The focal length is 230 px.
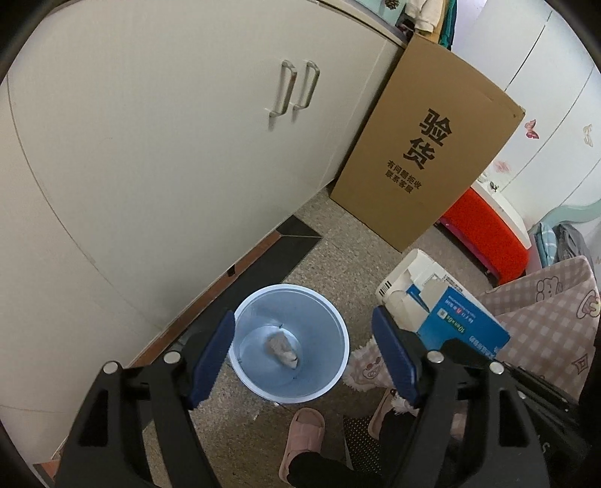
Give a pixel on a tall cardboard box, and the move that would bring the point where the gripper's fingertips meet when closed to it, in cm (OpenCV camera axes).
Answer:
(428,150), offset (43.5, -37.9, 52.5)

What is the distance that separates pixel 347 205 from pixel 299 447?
3.107 ft

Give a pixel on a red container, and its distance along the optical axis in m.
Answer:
[485,233], 0.989 m

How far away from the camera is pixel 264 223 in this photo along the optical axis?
0.671 metres

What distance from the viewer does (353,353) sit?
1.731 ft

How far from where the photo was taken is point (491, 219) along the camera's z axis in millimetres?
919

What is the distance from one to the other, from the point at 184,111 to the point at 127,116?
0.233ft

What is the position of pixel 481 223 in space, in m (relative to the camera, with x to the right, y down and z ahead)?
(0.977, -0.147, 0.977)

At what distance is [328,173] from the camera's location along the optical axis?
34.02 inches

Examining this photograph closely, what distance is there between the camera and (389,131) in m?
0.699

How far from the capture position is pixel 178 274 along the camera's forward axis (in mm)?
427

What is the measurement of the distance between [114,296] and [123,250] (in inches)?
3.64

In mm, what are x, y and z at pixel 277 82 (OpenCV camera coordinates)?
(-38, -255, 281)

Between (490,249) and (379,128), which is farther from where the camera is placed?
(490,249)

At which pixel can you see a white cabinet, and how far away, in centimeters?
[169, 150], 22.1 centimeters

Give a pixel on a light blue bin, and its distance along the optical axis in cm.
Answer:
(280, 287), 47.6 cm

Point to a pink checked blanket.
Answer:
[545, 319]

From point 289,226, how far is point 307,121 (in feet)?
1.617

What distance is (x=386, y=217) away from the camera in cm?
93.9

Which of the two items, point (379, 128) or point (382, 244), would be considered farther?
point (382, 244)

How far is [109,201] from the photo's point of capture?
18.4 centimetres

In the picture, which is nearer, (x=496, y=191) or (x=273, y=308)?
(x=273, y=308)
